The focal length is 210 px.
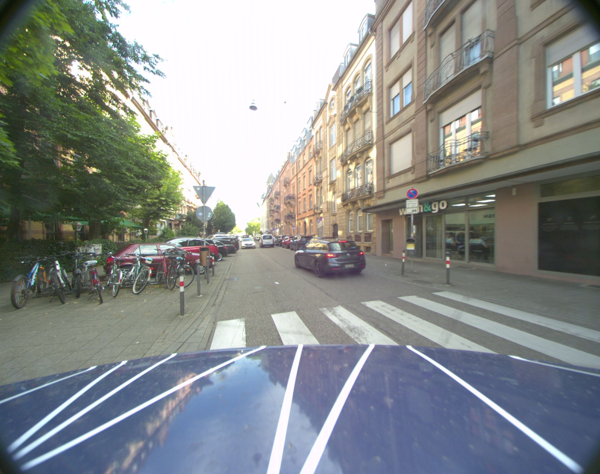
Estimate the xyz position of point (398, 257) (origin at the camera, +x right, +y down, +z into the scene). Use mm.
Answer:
(5682, 1048, 12357)

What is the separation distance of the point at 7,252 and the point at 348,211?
1822cm

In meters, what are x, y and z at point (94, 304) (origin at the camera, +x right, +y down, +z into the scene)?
(-4.75, 1.48, 4.83)

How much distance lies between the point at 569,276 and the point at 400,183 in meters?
7.90

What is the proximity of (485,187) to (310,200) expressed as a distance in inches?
908

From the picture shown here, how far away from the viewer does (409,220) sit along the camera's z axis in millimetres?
11688

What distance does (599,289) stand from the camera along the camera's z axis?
5.33 meters

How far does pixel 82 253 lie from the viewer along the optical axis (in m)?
9.45

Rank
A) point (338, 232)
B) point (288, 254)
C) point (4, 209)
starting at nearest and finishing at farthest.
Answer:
point (4, 209) < point (288, 254) < point (338, 232)

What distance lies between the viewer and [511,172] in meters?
7.13

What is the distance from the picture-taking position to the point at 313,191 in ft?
90.4

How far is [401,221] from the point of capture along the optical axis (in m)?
12.0

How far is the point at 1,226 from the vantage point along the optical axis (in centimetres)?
716

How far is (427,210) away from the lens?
9655 millimetres

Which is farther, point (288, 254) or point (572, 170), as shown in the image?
point (288, 254)

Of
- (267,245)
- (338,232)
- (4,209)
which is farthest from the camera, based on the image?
(267,245)

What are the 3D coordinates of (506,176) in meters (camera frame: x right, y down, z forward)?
(7.09, -2.16, 7.28)

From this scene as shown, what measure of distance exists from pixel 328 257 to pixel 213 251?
7.23 meters

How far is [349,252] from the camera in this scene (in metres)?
6.99

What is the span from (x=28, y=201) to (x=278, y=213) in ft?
156

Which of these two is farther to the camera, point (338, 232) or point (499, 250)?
point (338, 232)

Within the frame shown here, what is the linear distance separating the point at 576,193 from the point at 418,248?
5.78 meters

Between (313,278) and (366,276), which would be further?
(313,278)
